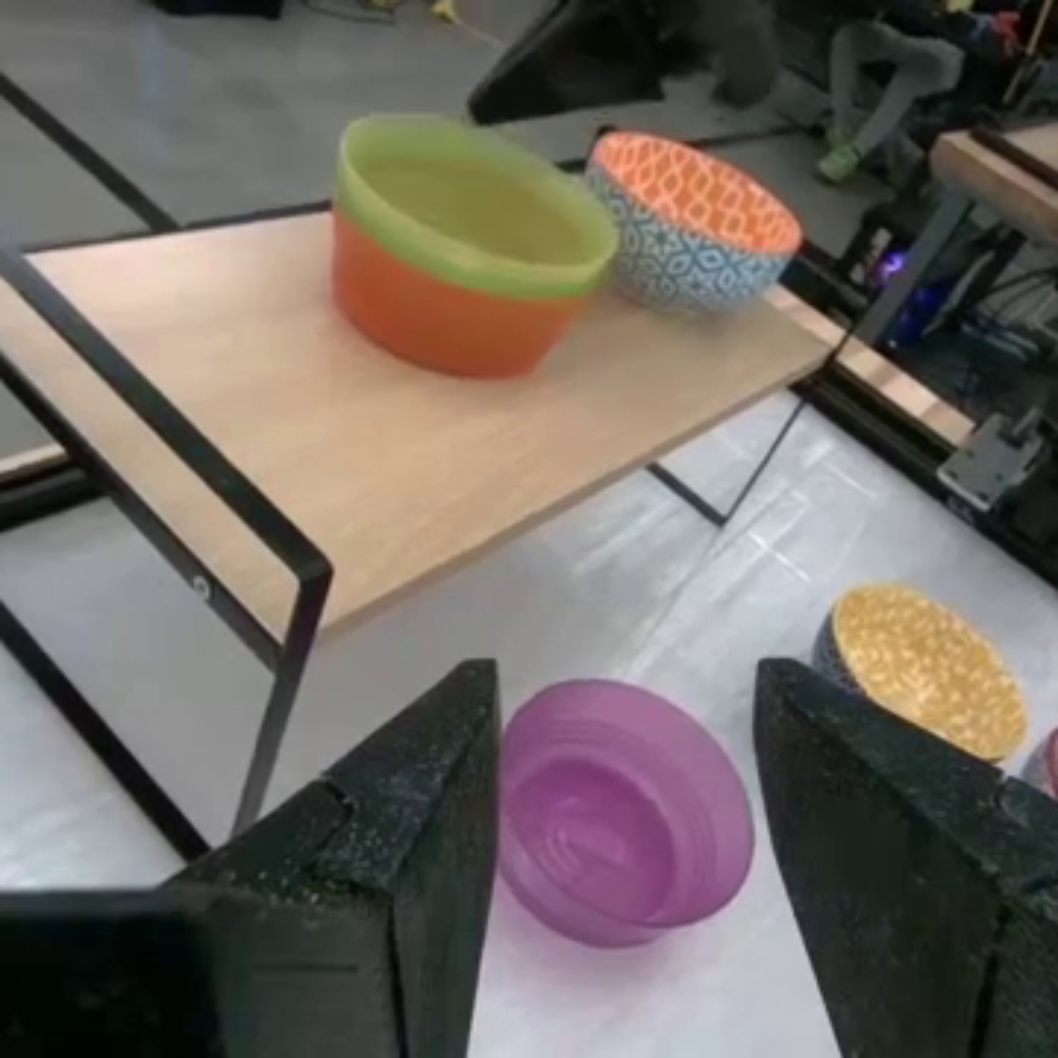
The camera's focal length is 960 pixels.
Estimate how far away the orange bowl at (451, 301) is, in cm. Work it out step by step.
True size ~ 9.3 cm
Edges: (332, 271), (549, 346)
Apparent size = sqrt((549 - 332)**2 + (346 - 271)**2) = 230 px
Depth = focal length * true size / apparent size = 960 * 9.3 / 230 = 38.8 cm
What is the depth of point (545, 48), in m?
0.382
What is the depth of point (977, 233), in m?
2.295
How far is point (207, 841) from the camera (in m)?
0.370
